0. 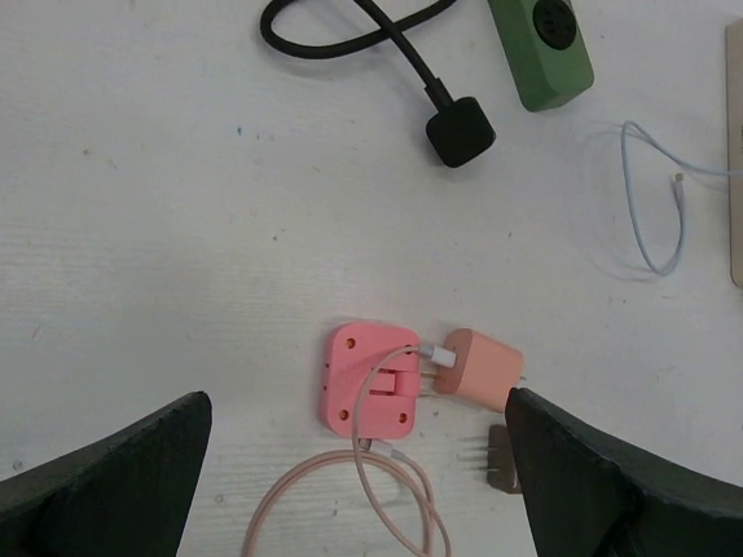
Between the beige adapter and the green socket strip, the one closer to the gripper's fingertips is the beige adapter.
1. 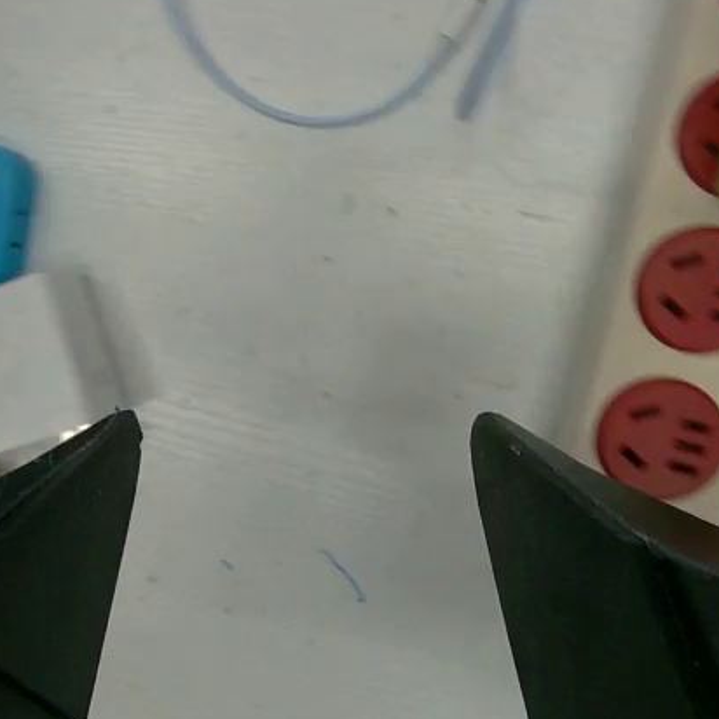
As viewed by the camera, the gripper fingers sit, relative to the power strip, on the left.
